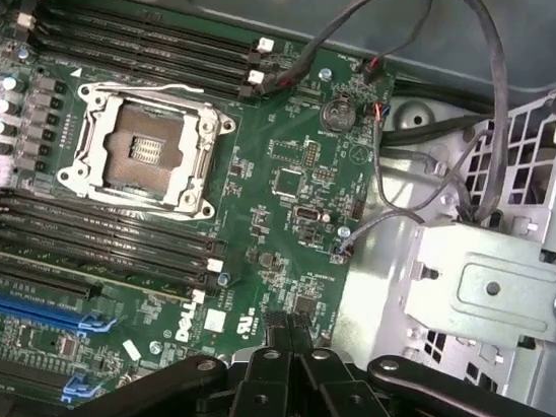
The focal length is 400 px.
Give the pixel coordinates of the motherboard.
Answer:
(279, 190)

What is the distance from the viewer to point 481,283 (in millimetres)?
176

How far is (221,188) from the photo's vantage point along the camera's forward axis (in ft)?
0.832

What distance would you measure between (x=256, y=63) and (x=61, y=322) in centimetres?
19.8

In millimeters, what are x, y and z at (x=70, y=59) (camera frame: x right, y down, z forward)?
(-132, -95, 248)

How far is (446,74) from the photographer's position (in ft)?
0.834

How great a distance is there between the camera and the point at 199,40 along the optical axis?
0.814 ft

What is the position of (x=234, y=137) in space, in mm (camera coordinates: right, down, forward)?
(-27, -45, 253)

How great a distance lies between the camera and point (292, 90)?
0.833ft

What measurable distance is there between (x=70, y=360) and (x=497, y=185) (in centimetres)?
26.5

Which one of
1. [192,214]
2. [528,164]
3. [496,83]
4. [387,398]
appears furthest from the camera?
[192,214]

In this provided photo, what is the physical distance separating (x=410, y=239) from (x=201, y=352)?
15.5 centimetres

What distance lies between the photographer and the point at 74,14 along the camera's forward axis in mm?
248

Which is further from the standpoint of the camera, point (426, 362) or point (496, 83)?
point (426, 362)

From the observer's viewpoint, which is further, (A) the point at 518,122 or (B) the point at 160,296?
(B) the point at 160,296

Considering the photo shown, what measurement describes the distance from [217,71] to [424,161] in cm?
15.0

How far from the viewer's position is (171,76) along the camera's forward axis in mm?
247

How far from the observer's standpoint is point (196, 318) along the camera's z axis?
254 millimetres
